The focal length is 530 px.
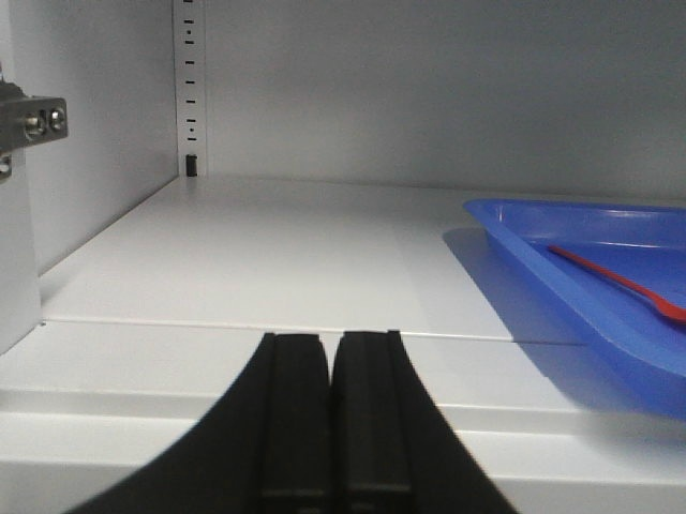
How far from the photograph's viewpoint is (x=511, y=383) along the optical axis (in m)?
0.217

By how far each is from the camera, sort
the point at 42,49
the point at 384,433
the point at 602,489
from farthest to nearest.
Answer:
the point at 42,49
the point at 602,489
the point at 384,433

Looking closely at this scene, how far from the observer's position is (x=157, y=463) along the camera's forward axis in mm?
70

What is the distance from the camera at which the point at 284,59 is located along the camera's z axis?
1.808 feet

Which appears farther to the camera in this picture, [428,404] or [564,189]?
[564,189]

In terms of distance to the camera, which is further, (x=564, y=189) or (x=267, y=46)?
(x=564, y=189)

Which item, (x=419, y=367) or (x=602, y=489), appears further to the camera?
(x=419, y=367)

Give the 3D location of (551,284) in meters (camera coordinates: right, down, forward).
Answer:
(0.099, 0.023, 0.239)

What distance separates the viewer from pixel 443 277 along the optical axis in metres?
0.324

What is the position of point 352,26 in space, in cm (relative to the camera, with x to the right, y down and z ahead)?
(2.1, -21.4, 54.3)

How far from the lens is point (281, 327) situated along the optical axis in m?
0.251

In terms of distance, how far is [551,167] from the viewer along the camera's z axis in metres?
0.587

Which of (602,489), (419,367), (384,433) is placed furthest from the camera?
(419,367)

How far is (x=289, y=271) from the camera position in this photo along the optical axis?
0.322 m

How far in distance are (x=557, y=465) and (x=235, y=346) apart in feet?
0.435

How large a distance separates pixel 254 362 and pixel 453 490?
0.045 metres

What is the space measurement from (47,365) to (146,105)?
306mm

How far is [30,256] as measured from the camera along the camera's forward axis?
0.766 feet

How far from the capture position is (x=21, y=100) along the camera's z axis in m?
0.191

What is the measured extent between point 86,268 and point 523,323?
0.800ft

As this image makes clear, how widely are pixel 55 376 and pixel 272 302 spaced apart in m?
0.107

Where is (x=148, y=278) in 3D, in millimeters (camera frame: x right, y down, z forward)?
(-103, 25, 297)
